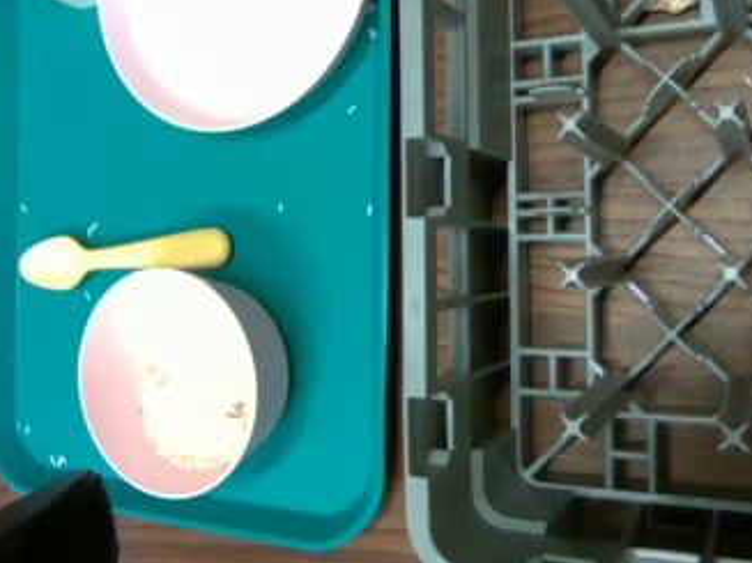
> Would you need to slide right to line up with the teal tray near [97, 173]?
No
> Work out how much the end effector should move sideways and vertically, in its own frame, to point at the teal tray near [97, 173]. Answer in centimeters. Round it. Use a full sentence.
To center the teal tray near [97, 173] on the tool axis, the gripper moves 23 centimeters left and 8 centimeters down.
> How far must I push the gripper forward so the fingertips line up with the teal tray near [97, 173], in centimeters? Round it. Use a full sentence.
Projected onto the approach axis, the distance from the fingertips to the teal tray near [97, 173] comes to 37 centimeters.
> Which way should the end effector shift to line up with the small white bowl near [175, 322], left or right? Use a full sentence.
In the photo, the small white bowl near [175, 322] is found to the left of the gripper.
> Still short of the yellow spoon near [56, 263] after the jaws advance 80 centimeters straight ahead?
No
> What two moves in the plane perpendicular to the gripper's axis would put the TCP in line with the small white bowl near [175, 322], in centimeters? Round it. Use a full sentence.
To center the small white bowl near [175, 322] on the tool axis, the gripper moves 16 centimeters left and 14 centimeters down.
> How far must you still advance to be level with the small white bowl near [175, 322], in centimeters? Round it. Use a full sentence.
Depth-wise, along the approach, the small white bowl near [175, 322] lies in front of the fingers by 28 centimeters.
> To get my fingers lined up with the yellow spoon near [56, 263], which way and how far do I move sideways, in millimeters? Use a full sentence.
Lining my fingers up with the yellow spoon near [56, 263] takes a sideways move of 255 millimeters left.
